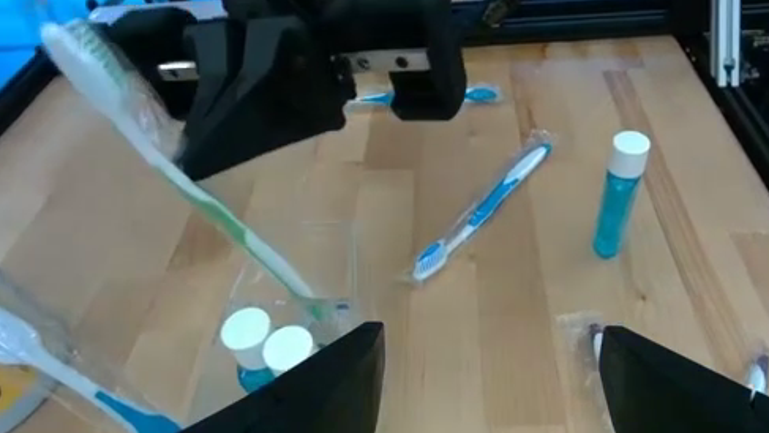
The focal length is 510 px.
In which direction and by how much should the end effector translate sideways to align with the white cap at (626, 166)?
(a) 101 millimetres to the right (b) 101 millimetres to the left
(a)

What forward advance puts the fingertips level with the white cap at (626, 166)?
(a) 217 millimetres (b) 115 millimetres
(a)

